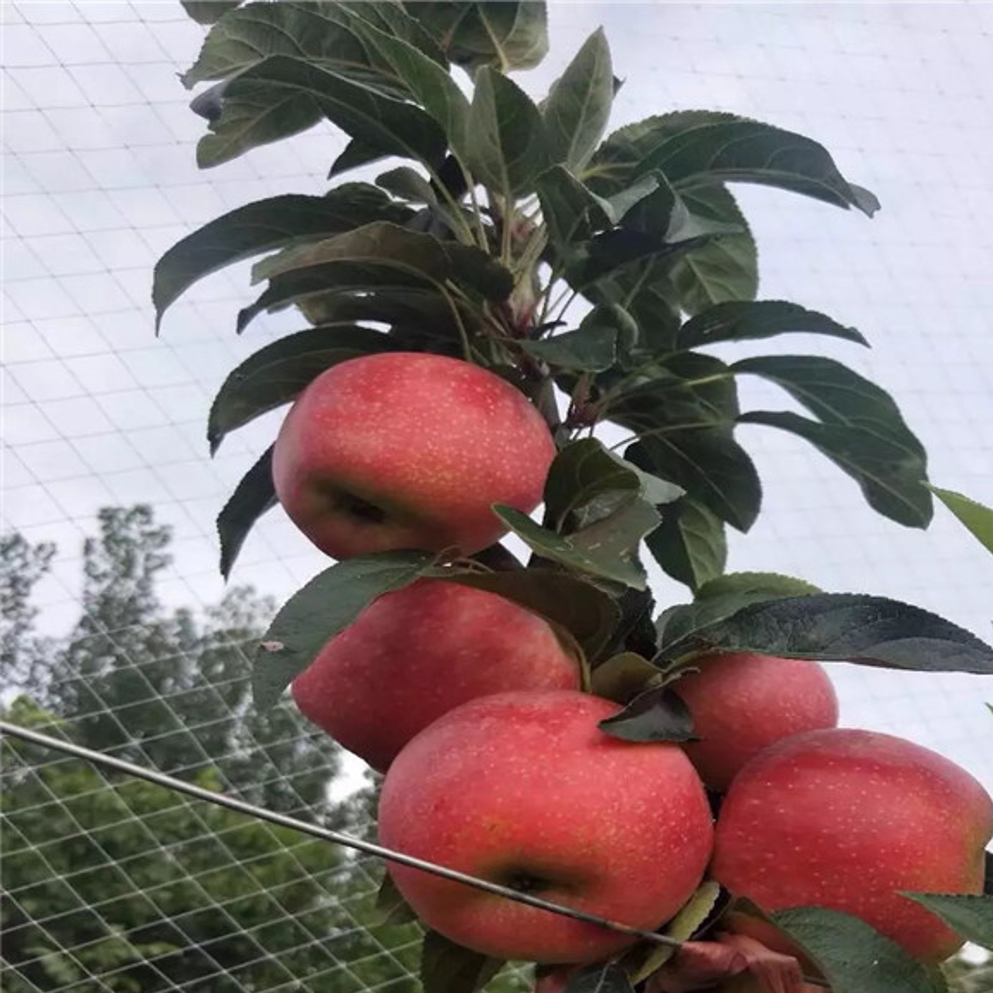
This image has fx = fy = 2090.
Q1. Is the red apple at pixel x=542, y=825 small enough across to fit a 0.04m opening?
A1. No.

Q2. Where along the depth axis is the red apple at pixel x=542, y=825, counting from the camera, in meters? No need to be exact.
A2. 0.50

